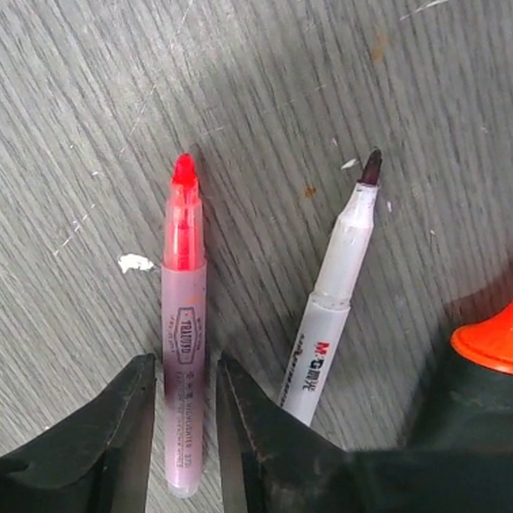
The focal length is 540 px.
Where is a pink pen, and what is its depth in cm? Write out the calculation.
Position in the image: (182, 297)
Endpoints: (163, 325), (204, 325)
Apparent size = 204 - 163 = 41 px
Real size ≈ 1.0 cm
Distance from the camera = focal length × real size / apparent size = 540 × 1.0 / 41 = 13.2 cm
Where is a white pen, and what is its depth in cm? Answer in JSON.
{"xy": [327, 308], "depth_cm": 12.5}
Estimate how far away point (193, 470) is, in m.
0.157
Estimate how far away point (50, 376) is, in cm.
16.4
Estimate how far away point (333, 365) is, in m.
0.143
